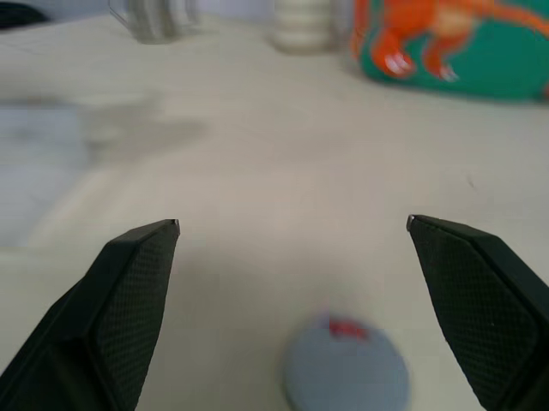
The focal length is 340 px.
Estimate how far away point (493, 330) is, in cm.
6.6
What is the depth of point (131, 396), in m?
0.067
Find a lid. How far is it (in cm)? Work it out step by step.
Position in the image: (347, 375)
Edges: (280, 361), (404, 361)
Apparent size = 404 - 280 = 124 px
True size ~ 5.1 cm
Depth = focal length * true size / apparent size = 340 * 5.1 / 124 = 14.0 cm
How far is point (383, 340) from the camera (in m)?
0.145
